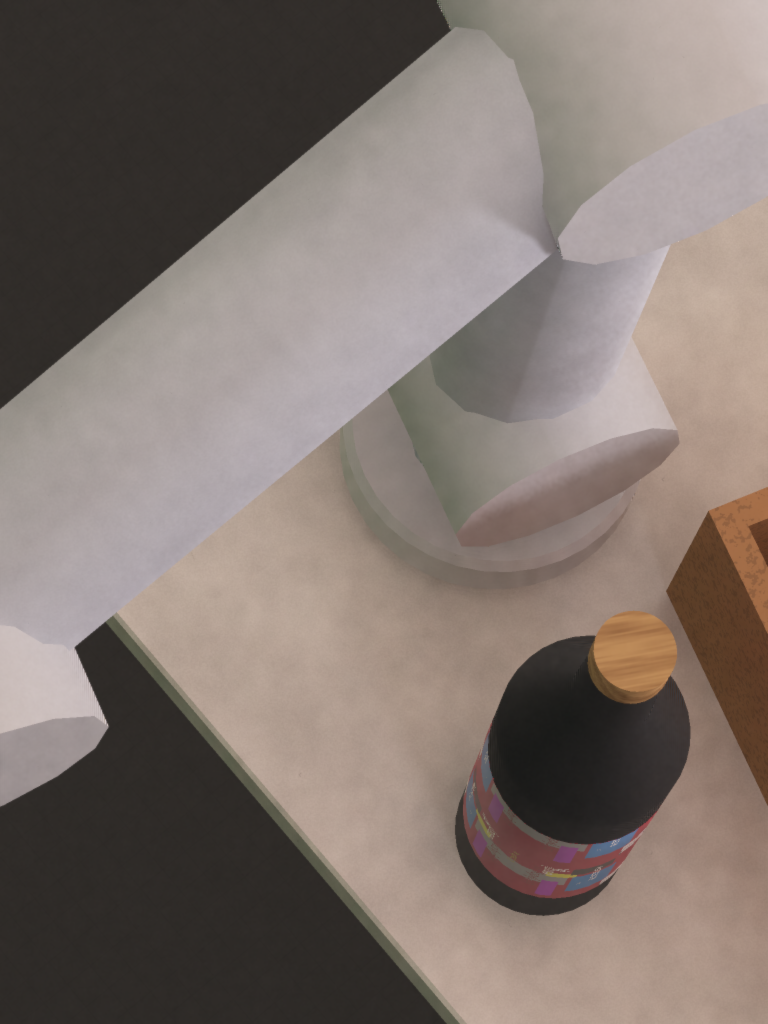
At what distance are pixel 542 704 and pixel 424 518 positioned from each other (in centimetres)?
22.8

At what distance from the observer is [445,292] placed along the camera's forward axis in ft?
3.63

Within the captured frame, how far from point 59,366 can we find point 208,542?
1.205 feet

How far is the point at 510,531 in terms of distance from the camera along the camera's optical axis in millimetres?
1436

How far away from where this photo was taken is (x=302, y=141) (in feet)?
8.47

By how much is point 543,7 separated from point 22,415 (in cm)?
22.5

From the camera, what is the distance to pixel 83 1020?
2.36 meters

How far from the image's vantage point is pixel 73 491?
43.80 inches

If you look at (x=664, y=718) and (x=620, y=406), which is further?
(x=620, y=406)

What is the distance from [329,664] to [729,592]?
0.19m

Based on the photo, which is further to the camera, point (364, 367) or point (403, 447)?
point (403, 447)

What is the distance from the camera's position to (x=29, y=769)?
116.9 centimetres

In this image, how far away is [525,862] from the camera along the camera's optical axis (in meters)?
1.36

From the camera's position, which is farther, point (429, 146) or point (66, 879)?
point (66, 879)

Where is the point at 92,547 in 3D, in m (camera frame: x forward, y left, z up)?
(1.118, 0.099, -0.012)

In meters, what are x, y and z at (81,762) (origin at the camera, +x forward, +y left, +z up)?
(2.419, 0.221, -0.183)

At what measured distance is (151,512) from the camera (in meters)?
1.12
